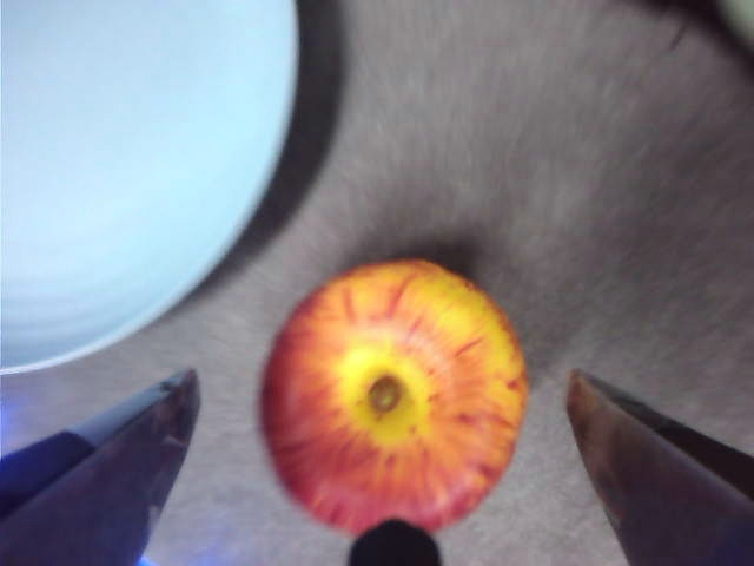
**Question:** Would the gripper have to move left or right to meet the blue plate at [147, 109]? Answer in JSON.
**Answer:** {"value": "left"}

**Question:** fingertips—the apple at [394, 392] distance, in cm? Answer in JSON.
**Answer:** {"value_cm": 0.7}

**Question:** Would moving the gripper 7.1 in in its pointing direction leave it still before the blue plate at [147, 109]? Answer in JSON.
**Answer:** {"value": false}

